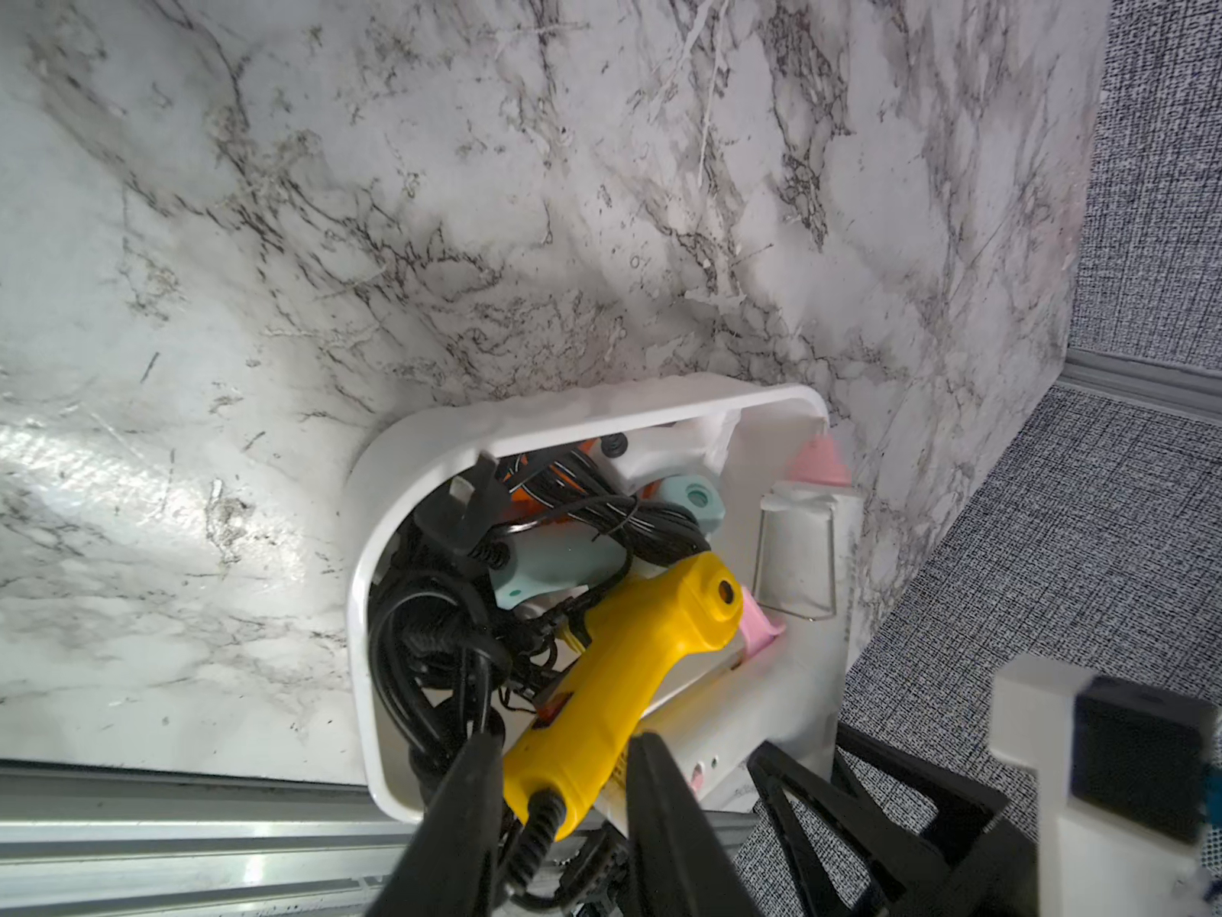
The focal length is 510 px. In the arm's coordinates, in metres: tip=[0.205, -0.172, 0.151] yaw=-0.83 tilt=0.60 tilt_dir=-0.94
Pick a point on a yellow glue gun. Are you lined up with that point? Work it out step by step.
Yellow glue gun: pixel (670, 616)
Where the gripper would land, going straight down: (350, 446)
Error right in the image ~ 0.071 m
Error up in the image ~ -0.036 m
Image right, in the arm's axes = (cos(yaw), sin(yaw)) = (cos(-0.83), sin(-0.83)) = (0.675, -0.738)
Image up, in the arm's axes = (-sin(yaw), cos(yaw)) = (0.738, 0.675)
Move = error right * image right + error up * image up = 0.071 * (0.675, -0.738) + (-0.036) * (0.738, 0.675) = (0.021, -0.077) m
Goal = tip + move = (0.205, -0.172) + (0.021, -0.077) = (0.226, -0.249) m
Length of the move = sqrt(0.021**2 + (-0.077)**2) = 0.080 m
Lined up (within 0.02 m)? 0.080 >= 0.02, so no
